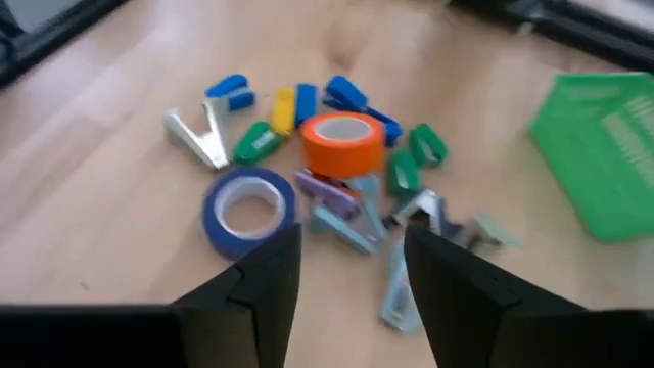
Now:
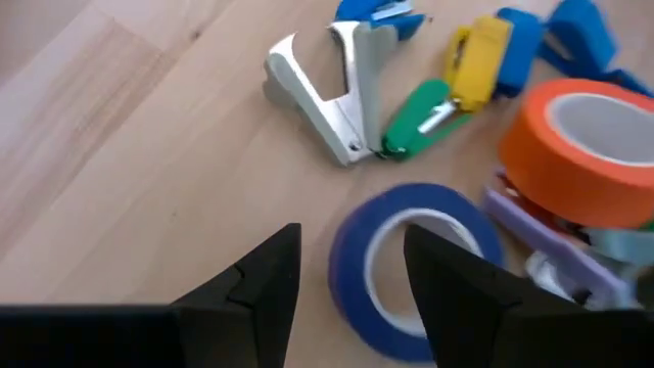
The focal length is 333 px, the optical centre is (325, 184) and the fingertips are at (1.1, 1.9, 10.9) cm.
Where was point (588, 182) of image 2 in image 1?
[335, 154]
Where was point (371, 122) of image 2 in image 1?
[226, 146]
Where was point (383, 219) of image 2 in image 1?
[227, 186]
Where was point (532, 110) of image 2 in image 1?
[307, 127]
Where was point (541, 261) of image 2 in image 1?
[320, 199]
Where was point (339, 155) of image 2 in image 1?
[209, 165]
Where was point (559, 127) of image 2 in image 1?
[321, 133]
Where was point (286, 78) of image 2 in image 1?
[175, 127]
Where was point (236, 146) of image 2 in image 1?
[150, 169]
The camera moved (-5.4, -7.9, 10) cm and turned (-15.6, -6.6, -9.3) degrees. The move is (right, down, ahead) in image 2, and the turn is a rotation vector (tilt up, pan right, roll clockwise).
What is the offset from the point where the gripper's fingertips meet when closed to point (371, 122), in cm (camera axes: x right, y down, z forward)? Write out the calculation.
In image 1: (226, 146)
Lens distortion: small
Corrected for the turn = (226, 146) rotated by (15.6, 6.6, 9.3) degrees = (276, 38)
Parallax in x = 276 - 371 = -95 px
Pixels from centre = 276 - 325 = -49 px
Depth = (focal length · move right - pixels from centre · move ahead) / parallax = (333 · (-5.4) - (-49) · 10) / (-95) = (-1798.2 - (-490)) / (-95) = -1308.2 / (-95) = 13.8 cm
Right of the camera = (x - centre x) · depth / focal length = (371 - 325) · 13.8 / 333 = 1.9 cm
Down from the camera = (y - centre y) · depth / focal length = (122 - 184) · 13.8 / 333 = -2.6 cm
From the fingertips = (right, down, depth) - fingertips = (1.9, -2.6, 13.8) - (1.1, 1.9, 10.9) = (0.8, -4.5, 2.9) cm
If I closed now, would that point be between the fingertips? no
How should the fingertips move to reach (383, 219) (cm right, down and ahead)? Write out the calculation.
In image 1: (227, 186)
Lens distortion: small
Corrected for the turn = (227, 186) rotated by (15.6, 6.6, 9.3) degrees = (273, 81)
Parallax in y = 81 - 219 = -138 px
Pixels from centre = 81 - 184 = -103 px
Depth = (focal length · move down - pixels from centre · move ahead) / parallax = (333 · (-7.9) - (-103) · 10) / (-138) = (-2630.7 - (-1030)) / (-138) = -1600.7 / (-138) = 11.6 cm
Right of the camera = (x - centre x) · depth / focal length = (383 - 325) · 11.6 / 333 = 2.0 cm
Down from the camera = (y - centre y) · depth / focal length = (219 - 184) · 11.6 / 333 = 1.2 cm
From the fingertips = (right, down, depth) - fingertips = (2.0, 1.2, 11.6) - (1.1, 1.9, 10.9) = (0.9, -0.7, 0.7) cm
If I closed now, would that point be between the fingertips? maybe
